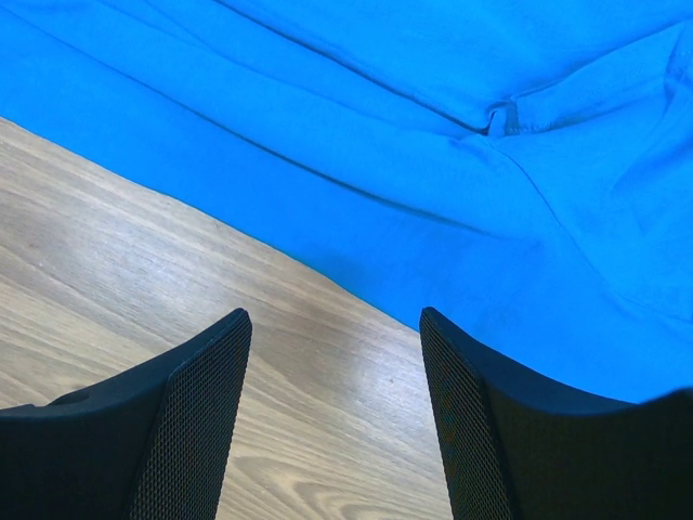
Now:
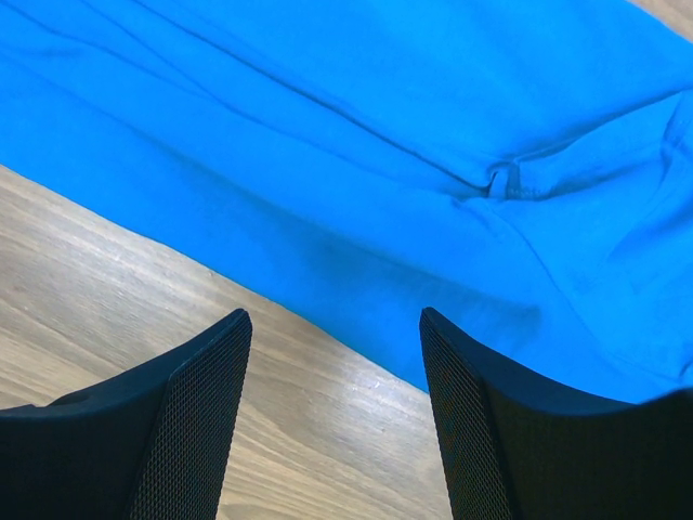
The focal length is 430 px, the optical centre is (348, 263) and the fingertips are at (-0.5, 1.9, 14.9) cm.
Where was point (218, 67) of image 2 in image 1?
[217, 20]
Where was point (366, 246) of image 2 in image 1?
[367, 190]
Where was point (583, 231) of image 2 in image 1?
[583, 164]
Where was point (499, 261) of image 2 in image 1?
[500, 196]
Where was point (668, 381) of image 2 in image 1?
[680, 322]
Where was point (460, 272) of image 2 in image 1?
[461, 210]
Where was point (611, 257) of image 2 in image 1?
[614, 192]
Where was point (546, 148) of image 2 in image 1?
[543, 85]
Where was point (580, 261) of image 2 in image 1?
[582, 196]
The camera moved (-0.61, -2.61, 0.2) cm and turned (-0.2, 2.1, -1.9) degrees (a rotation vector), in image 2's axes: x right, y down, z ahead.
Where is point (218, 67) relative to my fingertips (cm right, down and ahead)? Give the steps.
In image 1: (217, 20)
Lens distortion: small
Corrected for the turn = (217, 20) rotated by (0.2, -2.1, 1.9) degrees = (208, 11)
Shift in y = 11 - 67 = -56 px
Pixels from centre = 11 - 263 = -252 px
Depth = (focal length * move down - pixels from centre * move ahead) / shift = (430 * (-2.61) - (-252) * 0.2) / (-56) = (-1122.3 - (-50.4)) / (-56) = -1071.9 / (-56) = 19.1 cm
Right of the camera ~ -5.9 cm
Down from the camera ~ -8.8 cm
Offset = (right, down, depth) - fingertips = (-5.9, -8.8, 19.1) - (-0.5, 1.9, 14.9) = (-5.4, -10.7, 4.2) cm
Between the fingers? no
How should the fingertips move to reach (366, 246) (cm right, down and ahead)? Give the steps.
In image 1: (367, 190)
Lens distortion: small
Corrected for the turn = (367, 190) rotated by (0.2, -2.1, 1.9) degrees = (354, 189)
Shift in y = 189 - 246 = -57 px
Pixels from centre = 189 - 263 = -74 px
Depth = (focal length * move down - pixels from centre * move ahead) / shift = (430 * (-2.61) - (-74) * 0.2) / (-57) = (-1122.3 - (-14.8)) / (-57) = -1107.5 / (-57) = 19.4 cm
Right of the camera = (x - centre x) * depth / focal length = (366 - 348) * 19.4 / 430 = 0.8 cm
Down from the camera = (y - centre y) * depth / focal length = (246 - 263) * 19.4 / 430 = -0.8 cm
Offset = (right, down, depth) - fingertips = (0.8, -0.8, 19.4) - (-0.5, 1.9, 14.9) = (1.3, -2.7, 4.5) cm
Between the fingers? no
